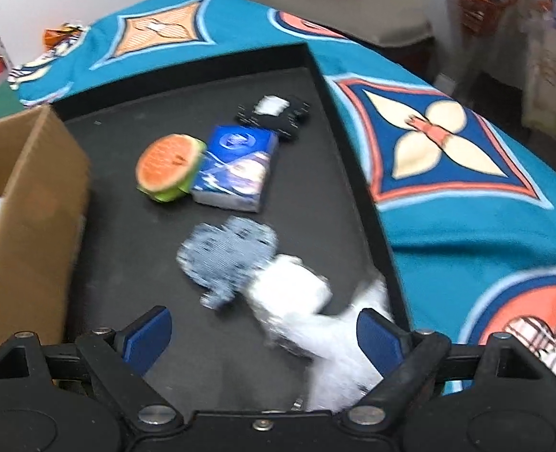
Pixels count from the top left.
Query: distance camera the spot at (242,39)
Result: It's about 16.3 in away.
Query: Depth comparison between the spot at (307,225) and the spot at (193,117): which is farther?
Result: The spot at (193,117) is further away.
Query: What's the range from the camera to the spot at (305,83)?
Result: Roughly 13.5 in.
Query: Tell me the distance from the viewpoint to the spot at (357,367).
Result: The depth is 6.7 in.
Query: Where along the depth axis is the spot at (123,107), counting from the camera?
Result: Somewhere near 13.8 in.
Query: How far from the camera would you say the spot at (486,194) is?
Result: Close to 10.3 in.
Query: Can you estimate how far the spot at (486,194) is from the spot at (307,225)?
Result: Roughly 6.1 in.
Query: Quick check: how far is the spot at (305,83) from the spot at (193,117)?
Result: Straight line: 4.6 in.
